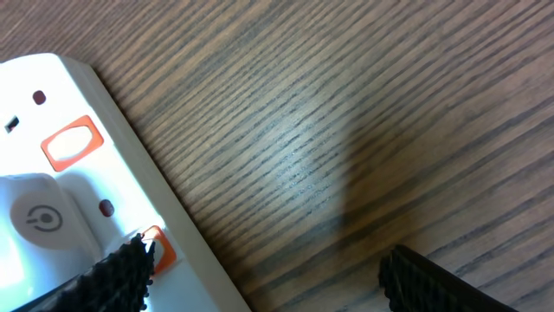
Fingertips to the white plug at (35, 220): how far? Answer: The white plug at (35, 220) sits 0.073 metres from the gripper's fingertips.
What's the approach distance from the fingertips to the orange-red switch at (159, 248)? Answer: In the pointing direction, the distance still to close between the jaws and the orange-red switch at (159, 248) is 0.010 metres.
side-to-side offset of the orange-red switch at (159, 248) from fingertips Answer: With respect to the gripper tips, the lateral displacement of the orange-red switch at (159, 248) is 0.043 metres to the left.
